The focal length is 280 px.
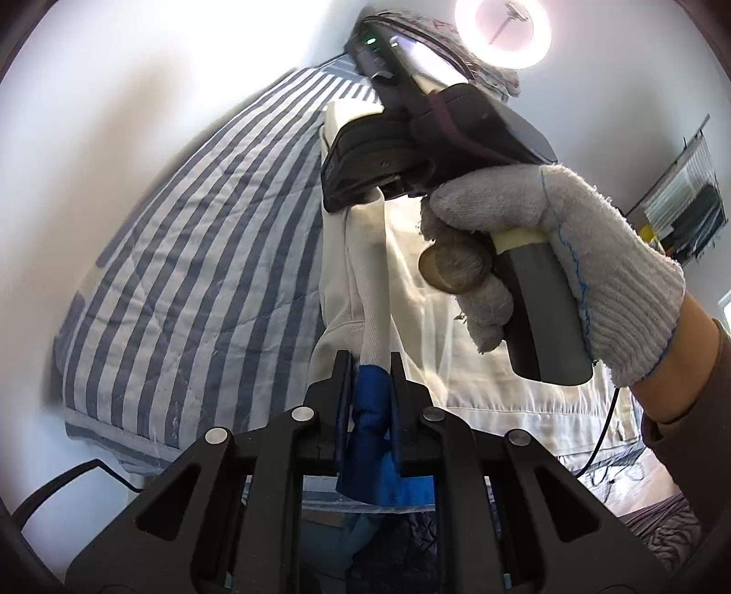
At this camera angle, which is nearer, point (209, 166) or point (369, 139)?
point (369, 139)

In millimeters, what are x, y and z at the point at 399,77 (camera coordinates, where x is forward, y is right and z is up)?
(128, 20, 123)

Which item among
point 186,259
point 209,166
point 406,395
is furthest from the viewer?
point 209,166

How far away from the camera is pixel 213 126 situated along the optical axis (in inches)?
12.99

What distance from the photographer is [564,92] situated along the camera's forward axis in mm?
1125

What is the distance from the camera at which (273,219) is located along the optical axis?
27.8 centimetres

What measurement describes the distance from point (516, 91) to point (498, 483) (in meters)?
1.504

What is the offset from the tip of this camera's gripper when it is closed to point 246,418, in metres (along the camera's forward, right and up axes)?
(0.049, -0.088, -0.061)

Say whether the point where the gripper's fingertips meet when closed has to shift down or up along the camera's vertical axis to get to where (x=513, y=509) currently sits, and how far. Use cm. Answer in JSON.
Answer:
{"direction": "down", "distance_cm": 1.9}

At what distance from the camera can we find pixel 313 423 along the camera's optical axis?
0.245 ft

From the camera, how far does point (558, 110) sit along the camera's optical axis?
124.7 cm

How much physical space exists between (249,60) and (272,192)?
0.923 feet

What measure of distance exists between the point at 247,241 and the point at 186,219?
7.6cm

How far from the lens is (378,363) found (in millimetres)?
117

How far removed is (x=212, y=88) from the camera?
10.66 inches

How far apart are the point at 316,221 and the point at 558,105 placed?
1.996 m

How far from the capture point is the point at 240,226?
26.2 cm

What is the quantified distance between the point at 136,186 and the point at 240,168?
0.438 ft

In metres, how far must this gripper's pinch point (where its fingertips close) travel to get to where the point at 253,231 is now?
0.198

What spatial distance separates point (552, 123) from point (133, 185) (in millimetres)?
2165

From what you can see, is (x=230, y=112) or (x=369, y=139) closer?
(x=369, y=139)

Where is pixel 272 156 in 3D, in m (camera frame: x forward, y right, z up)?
(0.325, -0.121, 0.175)

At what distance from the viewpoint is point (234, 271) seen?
23.7 centimetres

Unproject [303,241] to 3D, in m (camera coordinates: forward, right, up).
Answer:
(0.275, -0.061, 0.049)

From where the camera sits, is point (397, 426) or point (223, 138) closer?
point (397, 426)

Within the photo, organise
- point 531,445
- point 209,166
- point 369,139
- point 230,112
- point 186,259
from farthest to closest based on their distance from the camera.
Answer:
point 230,112 → point 209,166 → point 186,259 → point 369,139 → point 531,445

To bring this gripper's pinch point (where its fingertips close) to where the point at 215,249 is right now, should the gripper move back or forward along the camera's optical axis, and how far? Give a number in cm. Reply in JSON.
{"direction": "forward", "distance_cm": 11.0}
